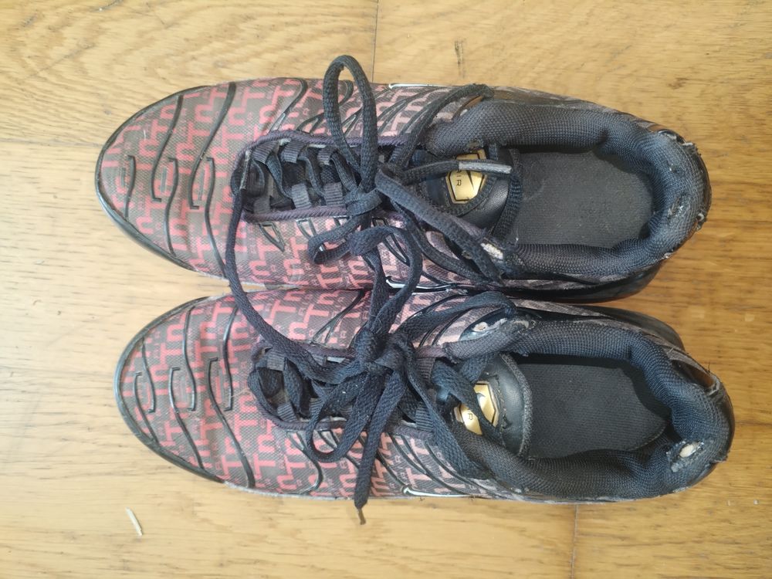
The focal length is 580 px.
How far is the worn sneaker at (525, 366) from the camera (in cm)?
26.5
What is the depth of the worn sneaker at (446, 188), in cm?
26.5
